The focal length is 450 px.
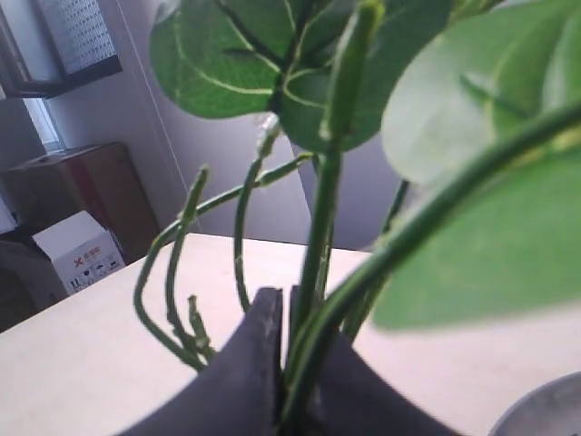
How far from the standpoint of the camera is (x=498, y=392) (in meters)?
0.362

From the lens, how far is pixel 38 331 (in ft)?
2.374

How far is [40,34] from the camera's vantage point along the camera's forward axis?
213.8 cm

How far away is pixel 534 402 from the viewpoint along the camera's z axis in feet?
1.022

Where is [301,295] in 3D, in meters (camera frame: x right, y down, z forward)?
(0.003, 0.023, 0.107)

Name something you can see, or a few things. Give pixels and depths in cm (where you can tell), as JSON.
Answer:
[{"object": "stems", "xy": [317, 227]}, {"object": "white box", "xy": [83, 251], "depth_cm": 178.6}]

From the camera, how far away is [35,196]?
209.8 centimetres

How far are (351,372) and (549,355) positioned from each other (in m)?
0.385

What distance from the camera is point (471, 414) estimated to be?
0.349 metres

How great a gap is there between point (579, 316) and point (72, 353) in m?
0.613

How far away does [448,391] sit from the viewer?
14.84 inches

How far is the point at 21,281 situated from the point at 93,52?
1046 millimetres

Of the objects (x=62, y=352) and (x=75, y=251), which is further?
(x=75, y=251)

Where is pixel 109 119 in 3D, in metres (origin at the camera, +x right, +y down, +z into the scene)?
(-0.833, -0.370, 2.087)

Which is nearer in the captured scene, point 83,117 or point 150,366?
point 150,366

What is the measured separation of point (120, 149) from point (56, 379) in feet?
5.467

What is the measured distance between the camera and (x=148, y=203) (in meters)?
2.181

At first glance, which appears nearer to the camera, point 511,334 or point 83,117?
point 511,334
